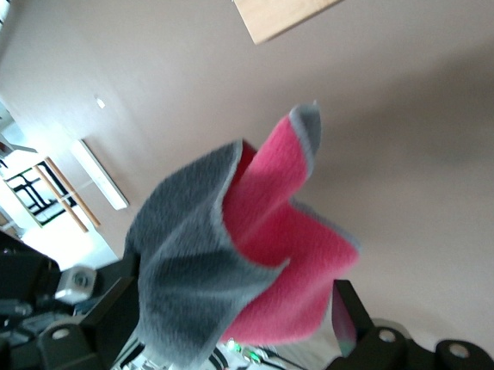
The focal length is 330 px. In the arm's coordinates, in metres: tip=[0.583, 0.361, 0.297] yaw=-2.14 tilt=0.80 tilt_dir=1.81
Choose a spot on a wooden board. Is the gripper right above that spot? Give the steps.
Wooden board: pixel (268, 10)
Going straight down, the gripper lands at: (243, 280)
Offset right in the picture ≈ -0.170 m (measured in the arm's xy plane; from this camera angle, the point appears right of the landing spot)
Offset up in the picture ≈ 0.051 m
Picture right, in the arm's axes = (cos(yaw), sin(yaw)) = (cos(-2.14), sin(-2.14)) = (-0.539, -0.842)
Picture up, in the arm's axes = (-sin(yaw), cos(yaw)) = (0.842, -0.539)
Move = offset right · picture right + offset up · picture up = -0.170 · (-0.539, -0.842) + 0.051 · (0.842, -0.539) = (0.135, 0.116) m
New position = tip + move = (0.583, 0.361) + (0.135, 0.116) = (0.718, 0.477) m
Length of the move = √(0.135² + 0.116²) = 0.178 m
Lined up (within 0.02 m)? 0.178 ≥ 0.02, so no
